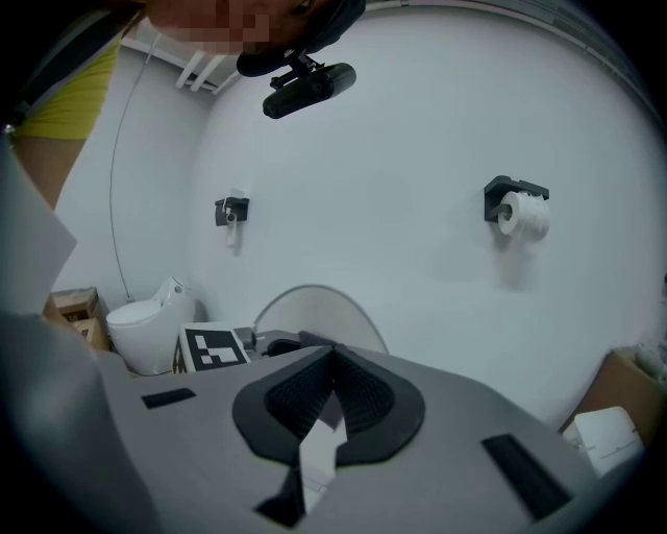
From the camera, how far is the spot at pixel (x=472, y=288), in mm? Number only.
Answer: 352
i need the depth for the spot at pixel (x=341, y=134)
In mm, please. Number only.
Answer: 468
For my depth test, please say which of the spot at pixel (x=397, y=320) and the spot at pixel (x=313, y=251) is the farther object.
Answer: spot at pixel (x=313, y=251)
Based on this photo, what's the distance between the spot at pixel (x=419, y=156) and the spot at pixel (x=425, y=271), in mm? Number only.
Answer: 343
What's the straight distance from the spot at pixel (x=472, y=288) over to the spot at pixel (x=341, y=134), in mm? Number only.
Answer: 661
Roughly how far is the spot at pixel (x=397, y=320) from the spot at pixel (x=313, y=251) in the actual scene, in mm? Number only.
Answer: 362
